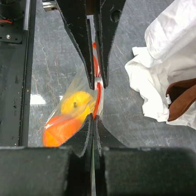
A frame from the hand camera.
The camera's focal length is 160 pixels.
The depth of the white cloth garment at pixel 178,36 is 303 millimeters.
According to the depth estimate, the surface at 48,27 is 494 millimeters from the camera.
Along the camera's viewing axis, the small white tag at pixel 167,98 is 458 millimeters out.
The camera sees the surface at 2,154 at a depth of 33 millimeters.
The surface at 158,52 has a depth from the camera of 339 millimeters.
